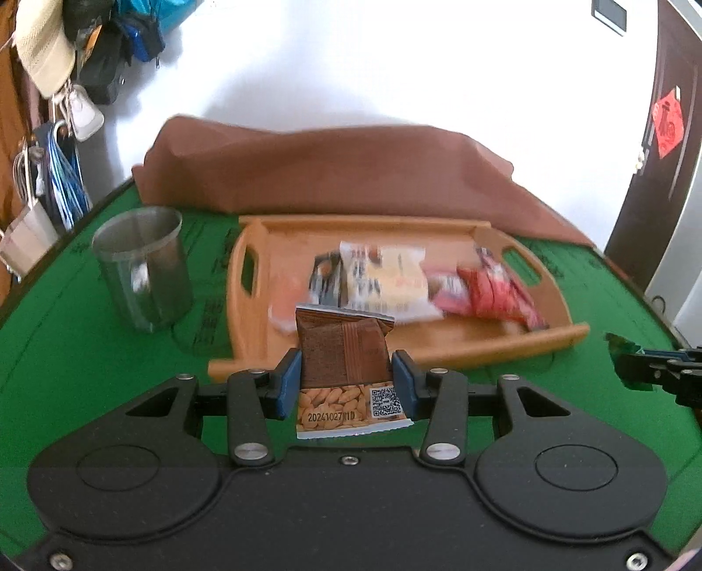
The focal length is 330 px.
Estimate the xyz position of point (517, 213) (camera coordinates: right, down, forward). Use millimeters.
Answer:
(300, -114, 526)

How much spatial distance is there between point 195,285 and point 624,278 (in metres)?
0.688

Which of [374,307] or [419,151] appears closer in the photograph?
[374,307]

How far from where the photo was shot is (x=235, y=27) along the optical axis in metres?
0.682

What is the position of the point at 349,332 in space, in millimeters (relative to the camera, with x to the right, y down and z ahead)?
(0, 28, 162)

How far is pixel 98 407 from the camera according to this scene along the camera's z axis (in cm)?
19.3

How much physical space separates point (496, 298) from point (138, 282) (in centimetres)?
31.9

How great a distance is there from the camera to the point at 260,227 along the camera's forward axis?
0.403m

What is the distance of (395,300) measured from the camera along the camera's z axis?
0.958ft

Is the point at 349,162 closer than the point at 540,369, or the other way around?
the point at 540,369

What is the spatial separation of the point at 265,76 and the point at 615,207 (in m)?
1.500

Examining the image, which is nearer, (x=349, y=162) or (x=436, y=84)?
(x=349, y=162)

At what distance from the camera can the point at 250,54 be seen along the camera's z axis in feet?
2.423

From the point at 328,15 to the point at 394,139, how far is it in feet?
1.692

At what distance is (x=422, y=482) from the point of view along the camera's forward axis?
0.051 metres

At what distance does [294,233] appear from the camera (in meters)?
0.428

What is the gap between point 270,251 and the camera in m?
0.388
